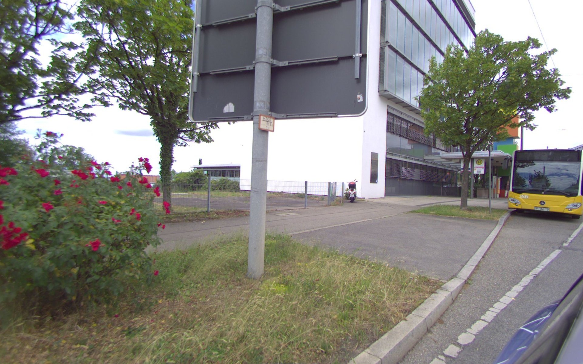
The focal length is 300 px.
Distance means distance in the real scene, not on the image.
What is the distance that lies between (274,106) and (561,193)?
46.8ft

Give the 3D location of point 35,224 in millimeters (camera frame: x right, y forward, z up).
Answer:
(-1950, 2327, -340)

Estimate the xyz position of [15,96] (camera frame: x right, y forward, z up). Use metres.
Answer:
(-6.40, 7.10, 1.87)

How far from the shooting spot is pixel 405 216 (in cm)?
1130

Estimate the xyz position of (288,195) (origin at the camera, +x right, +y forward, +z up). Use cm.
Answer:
(2, 2294, -124)

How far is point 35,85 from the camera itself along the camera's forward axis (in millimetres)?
7746

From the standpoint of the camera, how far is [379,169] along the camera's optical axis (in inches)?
817

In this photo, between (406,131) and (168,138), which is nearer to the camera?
(168,138)

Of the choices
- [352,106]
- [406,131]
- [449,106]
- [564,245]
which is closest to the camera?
[352,106]

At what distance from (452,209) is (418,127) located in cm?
1377

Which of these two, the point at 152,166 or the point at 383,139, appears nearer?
the point at 152,166

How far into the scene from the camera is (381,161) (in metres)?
20.9

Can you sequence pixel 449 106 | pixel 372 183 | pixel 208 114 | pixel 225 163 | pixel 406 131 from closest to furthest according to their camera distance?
pixel 208 114, pixel 449 106, pixel 372 183, pixel 406 131, pixel 225 163

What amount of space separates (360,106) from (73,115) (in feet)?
25.5

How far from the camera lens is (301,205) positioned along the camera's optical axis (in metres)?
14.8

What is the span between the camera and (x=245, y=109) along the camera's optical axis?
14.7 ft

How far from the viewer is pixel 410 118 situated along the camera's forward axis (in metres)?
24.3

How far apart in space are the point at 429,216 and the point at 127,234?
1006 centimetres

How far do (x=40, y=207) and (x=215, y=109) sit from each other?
103 inches

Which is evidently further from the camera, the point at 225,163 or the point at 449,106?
the point at 225,163

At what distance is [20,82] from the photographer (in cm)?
703

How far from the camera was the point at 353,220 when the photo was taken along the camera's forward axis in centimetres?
987

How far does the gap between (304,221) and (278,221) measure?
0.80 meters
